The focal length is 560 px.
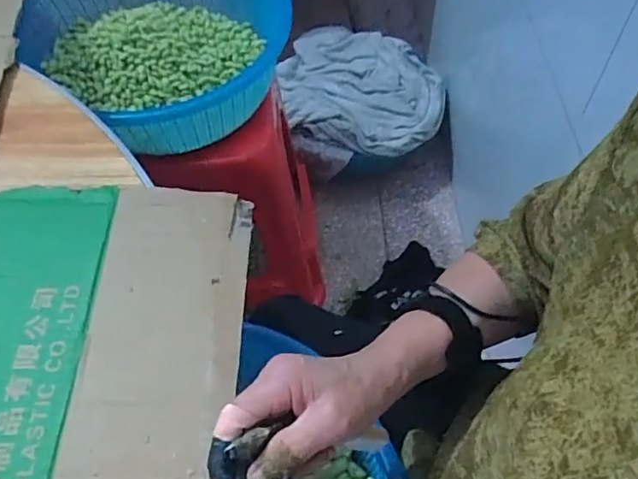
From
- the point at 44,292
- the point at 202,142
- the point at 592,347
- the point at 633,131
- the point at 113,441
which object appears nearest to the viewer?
the point at 592,347

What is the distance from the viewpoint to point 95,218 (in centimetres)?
47.1

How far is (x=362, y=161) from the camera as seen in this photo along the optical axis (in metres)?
1.290

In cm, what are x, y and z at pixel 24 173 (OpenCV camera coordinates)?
(-26.9, -6.0, 51.8)

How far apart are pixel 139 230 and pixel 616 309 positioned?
0.354 meters

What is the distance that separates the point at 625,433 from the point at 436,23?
139.9cm

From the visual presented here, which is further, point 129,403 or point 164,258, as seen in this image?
point 164,258

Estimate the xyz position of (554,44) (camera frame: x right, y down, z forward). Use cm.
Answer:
(55.3, -45.7, 132.7)

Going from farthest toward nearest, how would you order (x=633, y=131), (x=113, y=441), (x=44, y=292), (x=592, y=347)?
1. (x=44, y=292)
2. (x=113, y=441)
3. (x=633, y=131)
4. (x=592, y=347)

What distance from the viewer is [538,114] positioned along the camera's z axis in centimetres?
132.9

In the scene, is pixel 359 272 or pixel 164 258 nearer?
pixel 164 258

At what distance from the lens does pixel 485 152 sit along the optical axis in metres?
1.341

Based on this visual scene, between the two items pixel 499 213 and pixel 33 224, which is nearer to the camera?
pixel 33 224

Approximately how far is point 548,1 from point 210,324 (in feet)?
4.101

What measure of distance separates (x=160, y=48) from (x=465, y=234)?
30.80 inches

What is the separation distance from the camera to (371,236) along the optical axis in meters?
1.334

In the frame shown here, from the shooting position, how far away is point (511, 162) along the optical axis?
133.4 cm

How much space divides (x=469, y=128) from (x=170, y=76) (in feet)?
2.475

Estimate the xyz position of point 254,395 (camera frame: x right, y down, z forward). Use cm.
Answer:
(-4.0, 9.5, 34.2)

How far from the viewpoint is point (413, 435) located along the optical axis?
482 millimetres

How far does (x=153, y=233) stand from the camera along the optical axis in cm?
46.3

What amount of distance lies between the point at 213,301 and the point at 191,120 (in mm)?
393

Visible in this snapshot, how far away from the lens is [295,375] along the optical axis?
347 millimetres
